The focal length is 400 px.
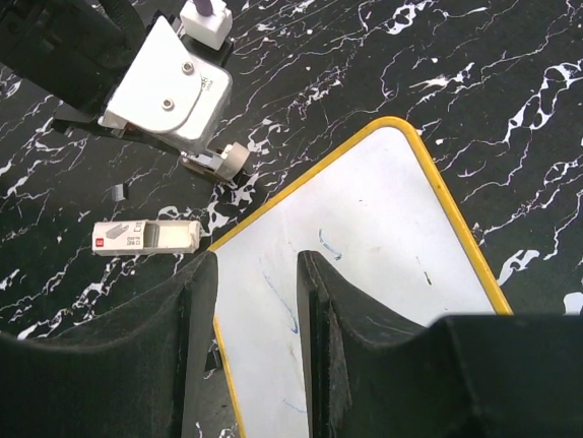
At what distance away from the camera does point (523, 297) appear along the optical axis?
0.314 meters

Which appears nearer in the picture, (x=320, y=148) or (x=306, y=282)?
(x=306, y=282)

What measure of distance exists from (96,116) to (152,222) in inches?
6.57

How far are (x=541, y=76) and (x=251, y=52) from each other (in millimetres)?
289

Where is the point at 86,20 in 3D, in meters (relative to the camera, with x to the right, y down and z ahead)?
(-0.111, -0.108, 0.210)

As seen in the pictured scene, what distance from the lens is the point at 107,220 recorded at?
0.405m

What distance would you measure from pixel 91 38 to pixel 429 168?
196mm

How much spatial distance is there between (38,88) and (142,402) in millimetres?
547

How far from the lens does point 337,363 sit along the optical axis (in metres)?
0.068

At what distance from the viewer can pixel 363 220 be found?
9.30 inches

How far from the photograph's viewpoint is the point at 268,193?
381mm

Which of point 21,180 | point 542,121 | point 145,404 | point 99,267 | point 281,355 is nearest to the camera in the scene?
point 145,404

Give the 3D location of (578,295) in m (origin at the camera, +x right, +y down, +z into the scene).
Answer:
(0.218, 0.058, 0.308)

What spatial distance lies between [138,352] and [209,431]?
0.305 meters

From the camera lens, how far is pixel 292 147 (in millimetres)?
392

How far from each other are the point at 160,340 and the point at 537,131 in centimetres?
38.1

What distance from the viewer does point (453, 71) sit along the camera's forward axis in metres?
0.387

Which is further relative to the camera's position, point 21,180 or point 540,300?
point 21,180

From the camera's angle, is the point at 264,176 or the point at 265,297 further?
the point at 264,176

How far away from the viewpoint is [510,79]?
373 millimetres

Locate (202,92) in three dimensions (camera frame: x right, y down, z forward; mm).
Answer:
(-42, -59, 186)

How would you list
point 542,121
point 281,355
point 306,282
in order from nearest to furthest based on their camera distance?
point 306,282 < point 281,355 < point 542,121

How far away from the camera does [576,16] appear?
38.1 cm
